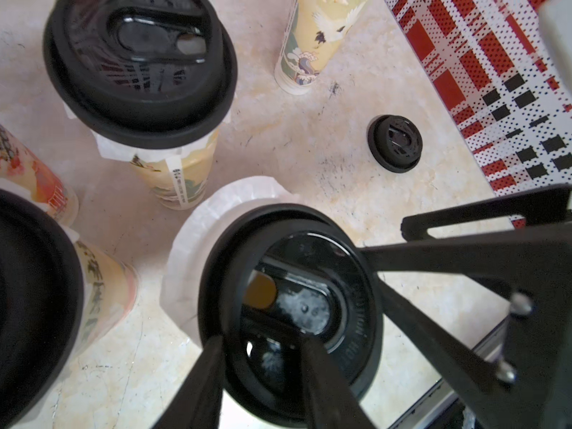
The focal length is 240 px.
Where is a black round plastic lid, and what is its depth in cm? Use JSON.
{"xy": [395, 140], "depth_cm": 35.9}
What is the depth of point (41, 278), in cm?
8.6
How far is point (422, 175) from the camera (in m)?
0.382
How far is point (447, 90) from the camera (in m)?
0.489
